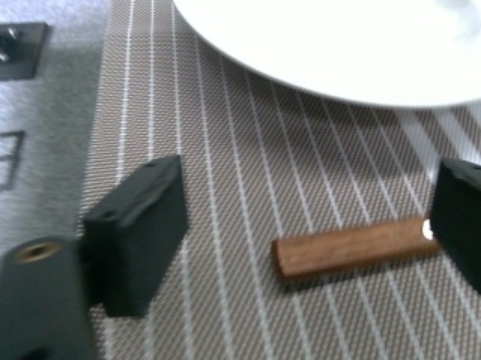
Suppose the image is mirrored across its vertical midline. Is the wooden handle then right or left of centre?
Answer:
left
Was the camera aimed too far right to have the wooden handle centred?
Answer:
no
